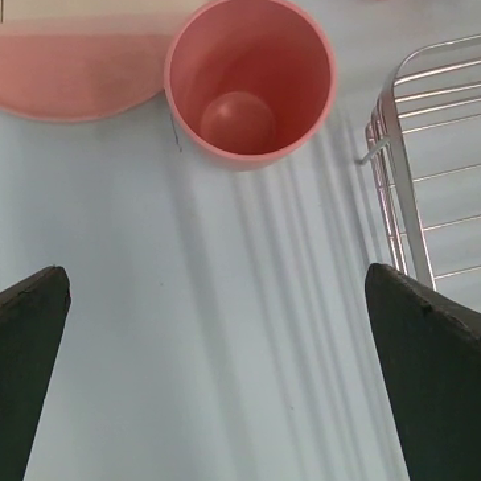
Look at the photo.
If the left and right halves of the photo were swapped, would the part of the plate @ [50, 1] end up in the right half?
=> Yes
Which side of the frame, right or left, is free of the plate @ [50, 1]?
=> Right
